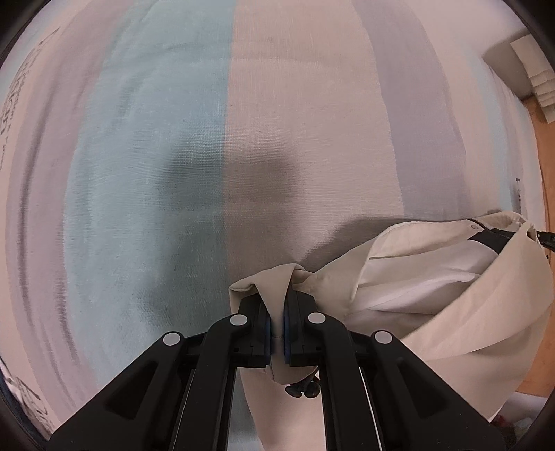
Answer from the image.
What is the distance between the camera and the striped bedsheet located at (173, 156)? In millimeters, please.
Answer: Roughly 136 millimeters
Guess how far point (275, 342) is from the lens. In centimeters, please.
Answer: Roughly 8.5 centimeters
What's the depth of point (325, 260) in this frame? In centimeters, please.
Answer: Roughly 14.3 centimeters
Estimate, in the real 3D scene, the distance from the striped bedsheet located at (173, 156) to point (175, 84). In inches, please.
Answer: Roughly 2.8 inches
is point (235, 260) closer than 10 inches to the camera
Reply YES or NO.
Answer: YES
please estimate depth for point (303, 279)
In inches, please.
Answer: Roughly 5.0 inches
